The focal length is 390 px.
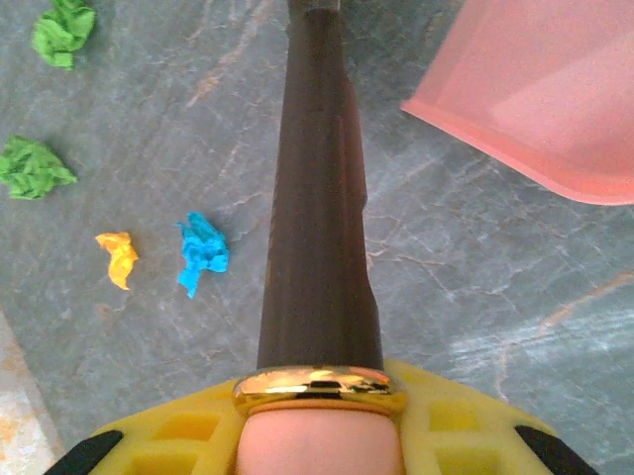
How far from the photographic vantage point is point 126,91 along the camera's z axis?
0.300 meters

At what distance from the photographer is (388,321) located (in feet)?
0.823

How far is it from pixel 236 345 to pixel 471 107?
0.774 ft

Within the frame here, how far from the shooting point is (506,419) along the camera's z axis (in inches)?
2.49

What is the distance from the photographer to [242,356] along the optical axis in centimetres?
30.9

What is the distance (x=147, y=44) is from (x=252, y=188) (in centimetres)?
13.3

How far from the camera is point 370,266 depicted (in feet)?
0.813

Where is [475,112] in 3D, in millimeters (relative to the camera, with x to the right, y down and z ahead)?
(85, -66, 201)

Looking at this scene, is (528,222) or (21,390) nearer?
(528,222)

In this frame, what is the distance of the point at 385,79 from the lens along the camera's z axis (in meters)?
0.220

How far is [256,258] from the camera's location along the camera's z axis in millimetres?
283

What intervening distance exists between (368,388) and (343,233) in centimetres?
3.1

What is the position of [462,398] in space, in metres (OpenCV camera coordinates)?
(0.027, 0.029, 0.070)

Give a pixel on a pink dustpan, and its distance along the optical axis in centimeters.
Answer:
(555, 89), 18.0 centimeters

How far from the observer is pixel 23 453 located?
1.554ft

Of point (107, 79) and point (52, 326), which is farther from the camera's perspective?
point (52, 326)

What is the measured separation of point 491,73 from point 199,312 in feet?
0.862

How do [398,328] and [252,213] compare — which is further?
[252,213]
